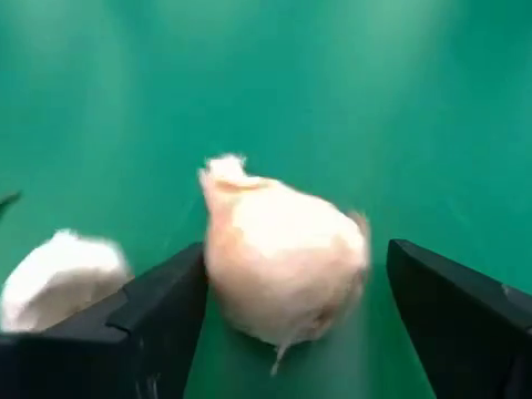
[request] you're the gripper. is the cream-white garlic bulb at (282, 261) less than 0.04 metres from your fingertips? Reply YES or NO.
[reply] YES
